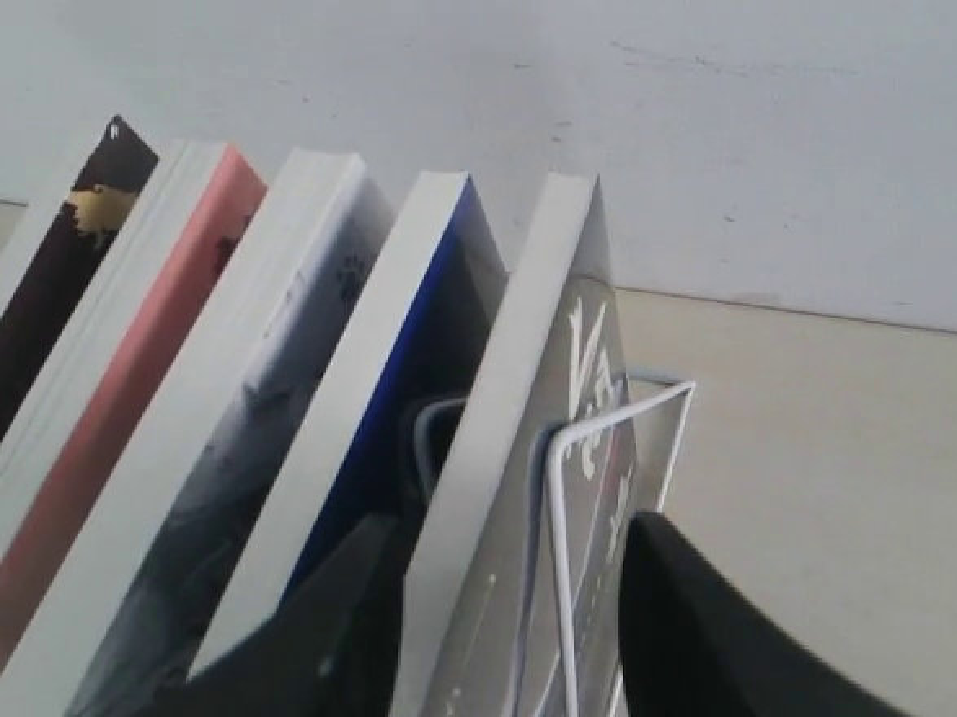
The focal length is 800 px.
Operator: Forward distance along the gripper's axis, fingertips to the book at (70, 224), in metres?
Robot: 0.123 m
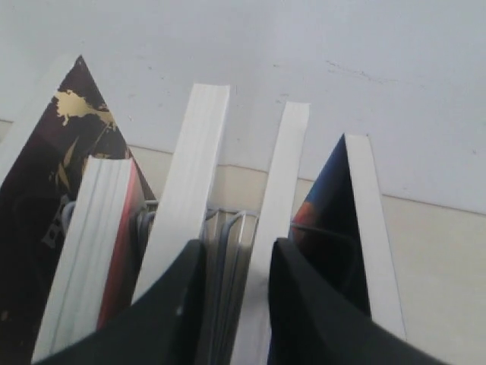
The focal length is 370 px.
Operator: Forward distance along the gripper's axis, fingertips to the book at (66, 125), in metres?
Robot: 0.081 m
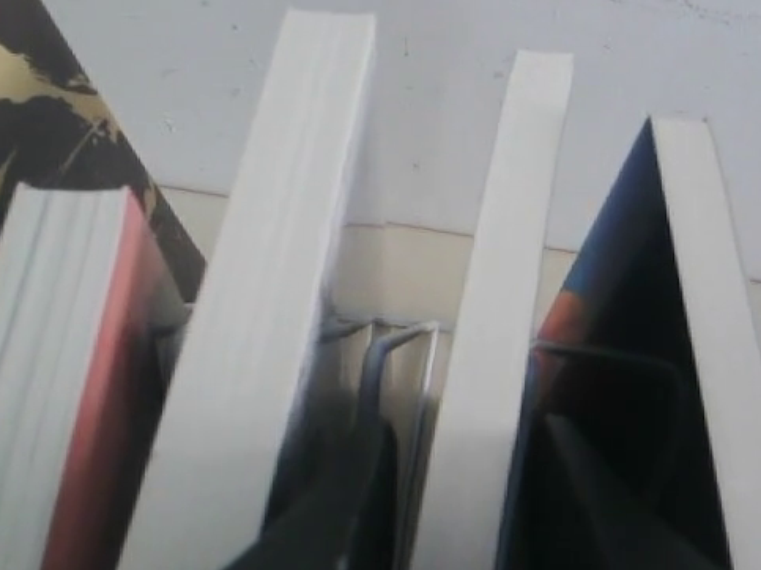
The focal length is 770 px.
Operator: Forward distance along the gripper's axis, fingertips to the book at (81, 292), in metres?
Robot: 0.007 m
